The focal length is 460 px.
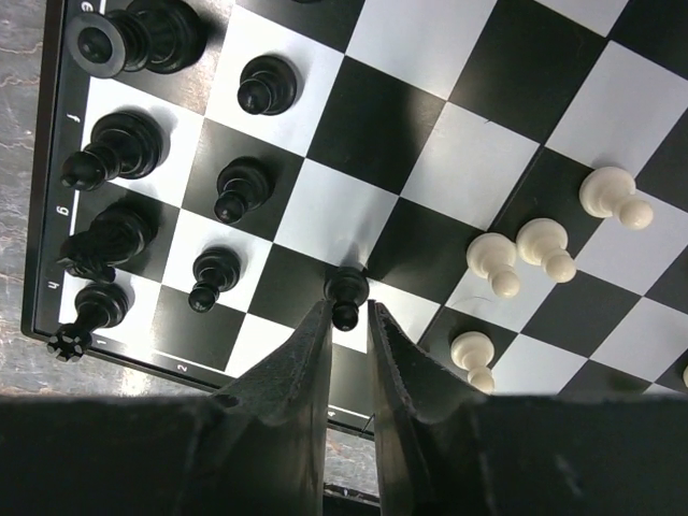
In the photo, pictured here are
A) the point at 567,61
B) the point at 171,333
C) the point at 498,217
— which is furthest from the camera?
the point at 171,333

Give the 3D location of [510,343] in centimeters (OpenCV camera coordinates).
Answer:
(6.3, 3.2, 17.3)

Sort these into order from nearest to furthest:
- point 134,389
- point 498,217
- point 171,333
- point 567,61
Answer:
point 567,61 → point 498,217 → point 171,333 → point 134,389

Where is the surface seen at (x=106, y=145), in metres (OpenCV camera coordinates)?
(-0.063, -0.030, 0.124)

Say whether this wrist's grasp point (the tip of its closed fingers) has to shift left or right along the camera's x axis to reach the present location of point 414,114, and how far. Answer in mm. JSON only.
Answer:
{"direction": "right", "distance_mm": 19}

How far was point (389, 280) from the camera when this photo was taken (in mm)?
161

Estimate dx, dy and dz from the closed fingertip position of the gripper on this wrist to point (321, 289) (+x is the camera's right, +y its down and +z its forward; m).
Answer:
(-0.009, -0.007, 0.014)

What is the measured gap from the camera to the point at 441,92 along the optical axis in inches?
5.14

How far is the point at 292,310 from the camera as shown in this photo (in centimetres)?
16.9

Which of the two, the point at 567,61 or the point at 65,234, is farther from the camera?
the point at 65,234

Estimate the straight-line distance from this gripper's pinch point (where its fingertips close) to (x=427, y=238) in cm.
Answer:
3.6

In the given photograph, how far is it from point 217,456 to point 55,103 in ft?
0.45

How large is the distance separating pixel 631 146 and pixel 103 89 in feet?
0.51

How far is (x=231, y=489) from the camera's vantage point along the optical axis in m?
0.04

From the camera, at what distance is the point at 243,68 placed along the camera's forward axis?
0.12 m

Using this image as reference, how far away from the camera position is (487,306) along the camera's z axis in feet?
0.54

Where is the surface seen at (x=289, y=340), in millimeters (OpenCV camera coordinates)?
(-13, 19, 109)

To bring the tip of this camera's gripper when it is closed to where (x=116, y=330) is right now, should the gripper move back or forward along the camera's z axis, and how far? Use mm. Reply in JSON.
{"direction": "forward", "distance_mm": 27}

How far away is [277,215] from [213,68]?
0.154 feet

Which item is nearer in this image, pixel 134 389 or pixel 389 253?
pixel 389 253

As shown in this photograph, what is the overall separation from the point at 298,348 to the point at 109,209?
0.291 ft

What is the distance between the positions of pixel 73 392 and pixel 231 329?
0.10 metres

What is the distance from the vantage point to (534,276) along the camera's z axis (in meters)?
0.16

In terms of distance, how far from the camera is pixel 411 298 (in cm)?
16.4

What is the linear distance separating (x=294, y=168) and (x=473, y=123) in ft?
0.18

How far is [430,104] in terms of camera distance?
132 mm

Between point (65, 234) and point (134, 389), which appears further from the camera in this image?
point (134, 389)
